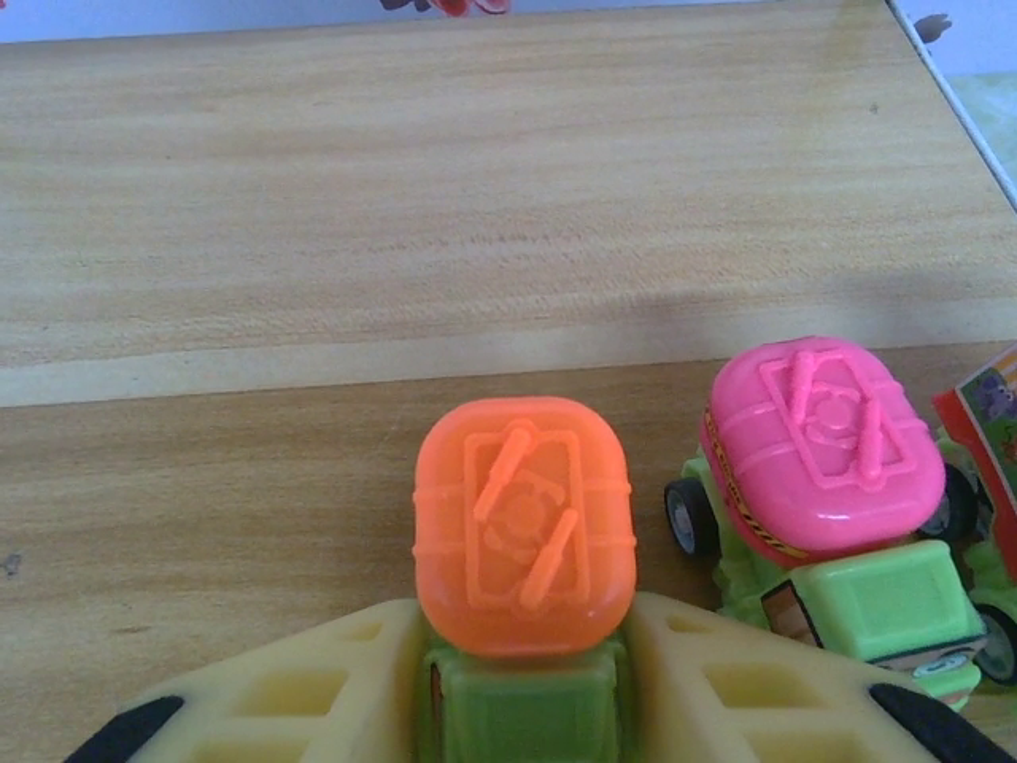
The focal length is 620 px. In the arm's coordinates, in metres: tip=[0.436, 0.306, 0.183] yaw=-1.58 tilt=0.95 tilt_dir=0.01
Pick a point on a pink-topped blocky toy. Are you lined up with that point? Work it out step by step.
Pink-topped blocky toy: pixel (819, 447)
Going straight down, the gripper lands at: (524, 625)
Offset right in the image ≈ 0.038 m
Offset up in the image ≈ 0.016 m
Image right, in the arm's axes = (cos(yaw), sin(yaw)) = (cos(-1.58), sin(-1.58)) = (-0.009, -1.000)
Image up, in the arm's axes = (-sin(yaw), cos(yaw)) = (1.000, -0.009)
Move = offset right × image right + offset up × image up = 0.038 × (-0.009, -1.000) + 0.016 × (1.000, -0.009) = (0.016, -0.038) m
Target = tip + move = (0.436, 0.306) + (0.016, -0.038) = (0.452, 0.268) m
Length of the move = √(0.016² + (-0.038)²) = 0.041 m
Lined up (within 0.02 m)? 0.041 ≥ 0.02, so no
